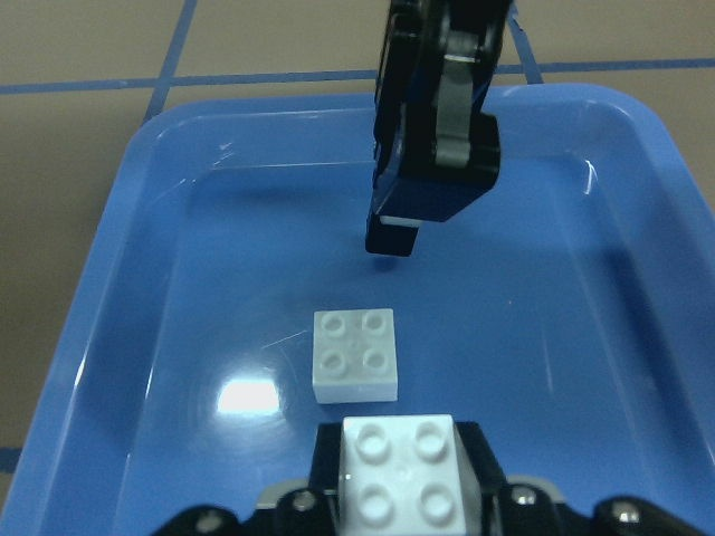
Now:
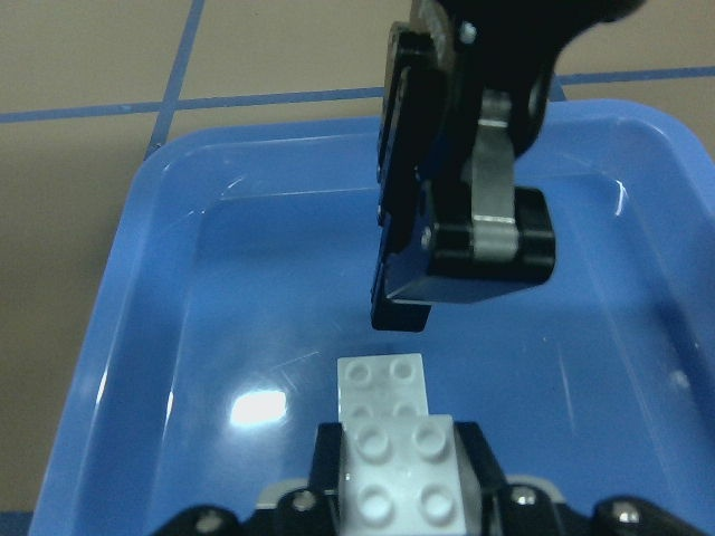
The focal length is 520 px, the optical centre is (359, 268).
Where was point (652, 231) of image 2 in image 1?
[618, 208]
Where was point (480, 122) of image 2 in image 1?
moved
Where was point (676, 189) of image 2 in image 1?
[639, 168]
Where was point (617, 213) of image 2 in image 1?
[586, 192]
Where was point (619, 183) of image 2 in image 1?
[588, 163]
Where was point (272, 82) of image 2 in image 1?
[264, 62]
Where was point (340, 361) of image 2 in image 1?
[316, 313]
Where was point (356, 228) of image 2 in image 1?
[340, 199]
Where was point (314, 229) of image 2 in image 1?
[300, 200]
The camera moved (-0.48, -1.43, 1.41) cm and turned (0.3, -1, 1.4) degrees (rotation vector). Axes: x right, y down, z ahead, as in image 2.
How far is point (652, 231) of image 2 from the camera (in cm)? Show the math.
Same point in image 1: (618, 208)
Lens distortion: small
Without the rotation = (618, 208) rotated by (-0.3, 1, -1.4) degrees = (628, 204)
Shift in y = 204 - 231 = -27 px
Pixels from centre = 204 - 268 = -64 px
Depth = (focal length * move down - pixels from centre * move ahead) / shift = (520 * (-1.43) - (-64) * 1.41) / (-27) = (-743.6 - (-90.24)) / (-27) = -653.36 / (-27) = 24.2 cm
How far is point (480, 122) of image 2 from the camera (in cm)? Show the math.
Same point in image 1: it moved, so can't triangulate
Depth by eye: about 11.2 cm
